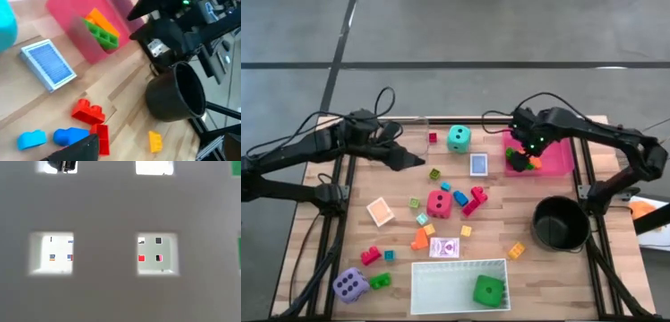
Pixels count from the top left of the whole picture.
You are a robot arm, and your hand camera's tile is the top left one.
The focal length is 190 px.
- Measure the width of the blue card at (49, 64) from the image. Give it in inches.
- Around 3.6 inches, I'd say.
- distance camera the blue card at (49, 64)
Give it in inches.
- Looks like 14.4 inches.
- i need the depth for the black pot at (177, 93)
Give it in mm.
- Approximately 494 millimeters.
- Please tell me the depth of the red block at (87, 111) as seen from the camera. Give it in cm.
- The red block at (87, 111) sits about 38.3 centimeters away.
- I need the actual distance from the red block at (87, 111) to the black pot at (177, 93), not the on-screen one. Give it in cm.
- Around 23.2 centimeters, point to point.
